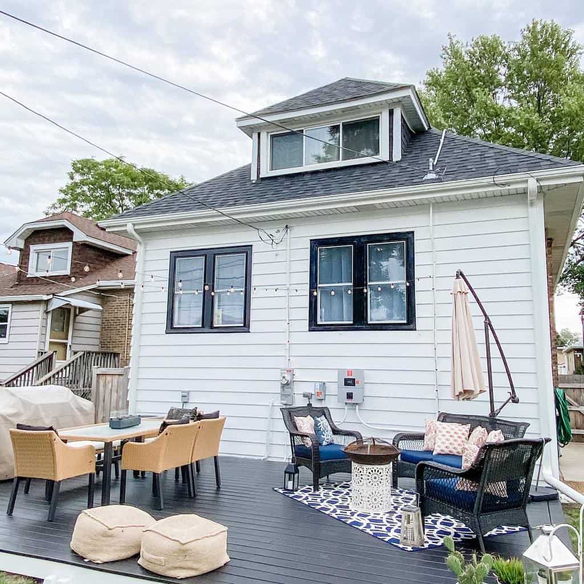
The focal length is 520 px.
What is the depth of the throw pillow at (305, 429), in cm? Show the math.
Opposite edges: (307, 415), (308, 447)
True size: about 36.9 cm
Size in pixels = sqrt((308 - 307)^2 + (447 - 415)^2) = 32 px
Distance from the camera = focal length * true size / size in pixels = 520 * 36.9 / 32 = 599.6 cm
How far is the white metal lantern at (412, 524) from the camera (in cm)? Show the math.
Opposite edges: (412, 505), (412, 547)
True size: about 31.7 cm
Size in pixels = 547 - 505 = 42 px
Distance from the camera = focal length * true size / size in pixels = 520 * 31.7 / 42 = 392.5 cm
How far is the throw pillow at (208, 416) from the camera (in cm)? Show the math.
Opposite edges: (196, 416), (219, 414)
True size: about 26.9 cm
Size in pixels = sqrt((219 - 196)^2 + (416 - 414)^2) = 23 px
Distance from the camera = focal length * true size / size in pixels = 520 * 26.9 / 23 = 608.2 cm
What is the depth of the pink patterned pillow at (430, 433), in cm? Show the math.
Opposite edges: (432, 419), (428, 451)
True size: about 35.5 cm
Size in pixels = sqrt((432 - 428)^2 + (451 - 419)^2) = 32 px
Distance from the camera = focal length * true size / size in pixels = 520 * 35.5 / 32 = 576.9 cm
